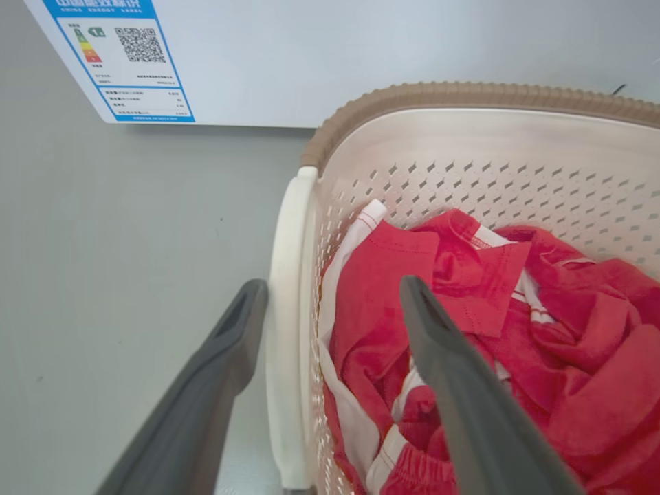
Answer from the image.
Q: Estimate the distance between the camera and the surface at [541, 342]. Use inches. No need to be exact.
A: Roughly 8 inches from the viewpoint.
Q: Depth estimate for the surface at [341, 320], please. Use inches. No need to be exact.
A: Looks like 8 inches.
Q: What's the depth to the surface at [535, 223]? Use inches. No need to be exact.
A: 9 inches.
Q: Which lies at a shorter distance from the camera: the surface at [163, 354] or the surface at [351, 399]?
A: The surface at [351, 399] is in front.
Q: Would the surface at [490, 235] be more than 20 inches from the camera in this shot?
A: Nope.
Q: I need to know if the surface at [345, 141] is closer than 10 inches to the camera.
A: Yep.
